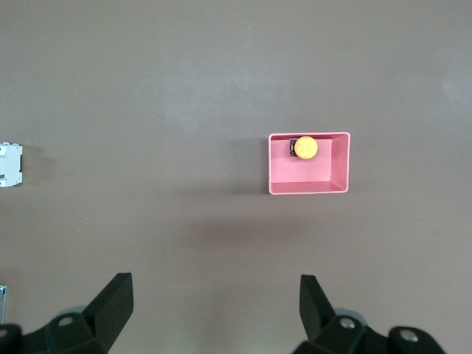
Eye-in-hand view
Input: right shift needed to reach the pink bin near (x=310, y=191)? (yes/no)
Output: yes
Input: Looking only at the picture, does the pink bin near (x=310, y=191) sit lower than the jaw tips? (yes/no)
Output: no
